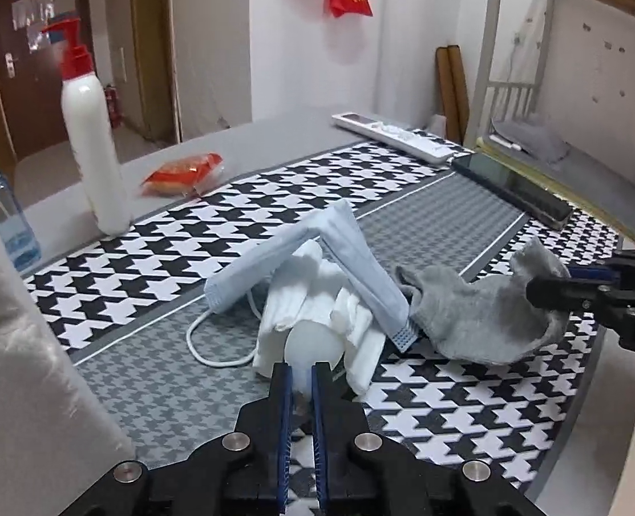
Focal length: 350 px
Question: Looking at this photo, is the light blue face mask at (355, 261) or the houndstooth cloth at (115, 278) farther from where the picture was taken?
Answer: I think the houndstooth cloth.

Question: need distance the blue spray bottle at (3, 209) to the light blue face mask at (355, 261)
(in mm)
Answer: That's roughly 298 mm.

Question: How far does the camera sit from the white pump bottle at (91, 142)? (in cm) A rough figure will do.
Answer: Around 23 cm.

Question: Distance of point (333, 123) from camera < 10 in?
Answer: Nope

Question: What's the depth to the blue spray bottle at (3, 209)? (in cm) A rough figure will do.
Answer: 21 cm, roughly.

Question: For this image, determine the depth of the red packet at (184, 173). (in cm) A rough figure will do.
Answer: 33 cm, roughly.

